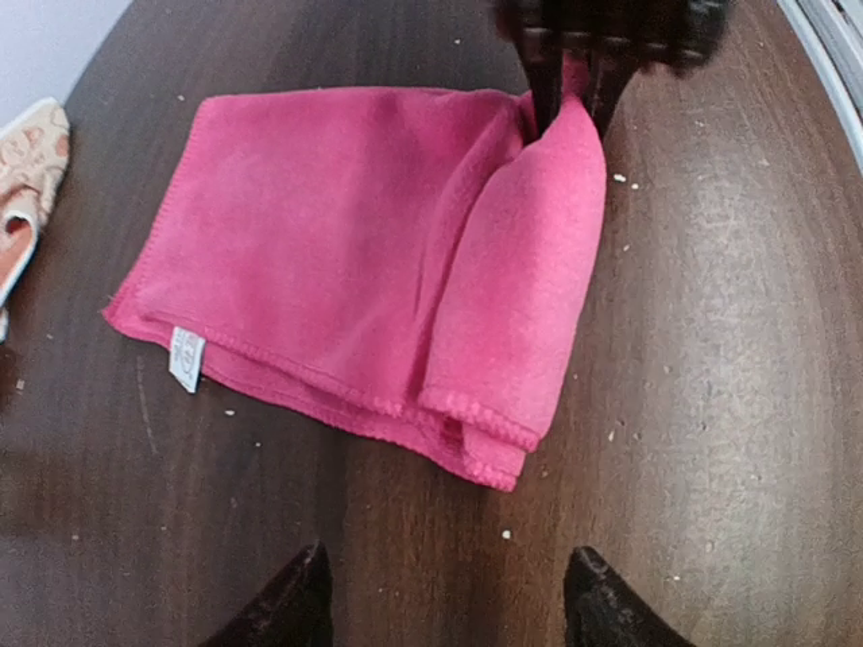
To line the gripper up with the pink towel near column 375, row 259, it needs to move 29 mm to the left.
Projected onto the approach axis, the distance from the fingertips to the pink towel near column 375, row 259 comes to 108 mm.
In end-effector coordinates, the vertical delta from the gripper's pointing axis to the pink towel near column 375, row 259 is 42 mm up.
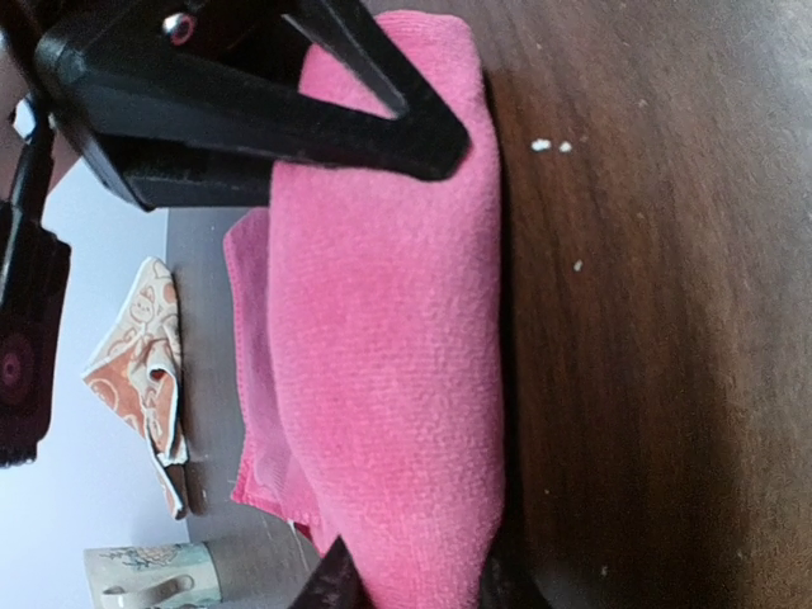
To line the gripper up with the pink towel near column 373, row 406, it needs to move 9 mm to the left.
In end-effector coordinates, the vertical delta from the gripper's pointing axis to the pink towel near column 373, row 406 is 41 mm up.
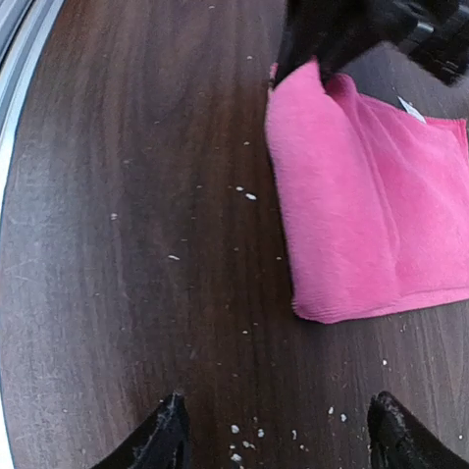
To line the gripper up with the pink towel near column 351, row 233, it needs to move 30 mm to the right.
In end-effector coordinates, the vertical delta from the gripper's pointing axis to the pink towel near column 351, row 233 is 33 mm up.
